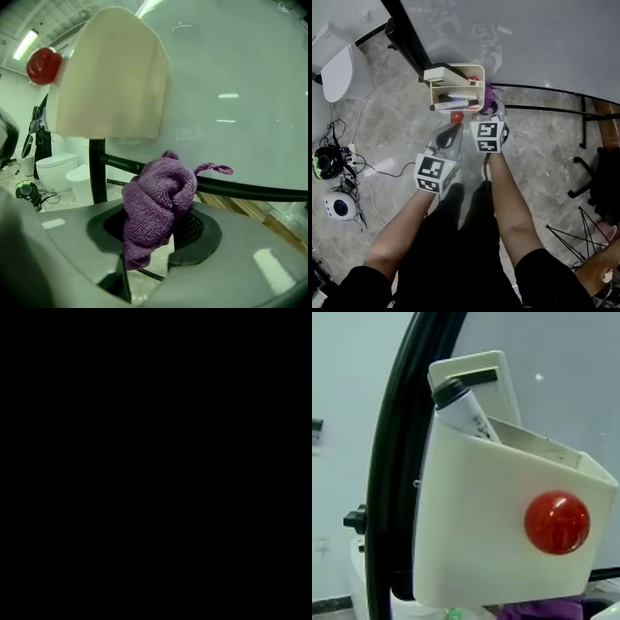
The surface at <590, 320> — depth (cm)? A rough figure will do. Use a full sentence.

Measured from the camera, the surface at <590, 320> is 23cm away.

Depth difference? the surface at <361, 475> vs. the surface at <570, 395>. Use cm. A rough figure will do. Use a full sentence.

The extra depth of the surface at <361, 475> over the surface at <570, 395> is 109cm.

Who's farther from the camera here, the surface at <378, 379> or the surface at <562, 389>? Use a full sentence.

Comparing the surface at <378, 379> with the surface at <562, 389>, the object at greater depth is the surface at <378, 379>.

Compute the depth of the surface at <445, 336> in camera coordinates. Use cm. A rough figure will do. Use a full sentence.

In camera coordinates, the surface at <445, 336> has a depth of 20cm.

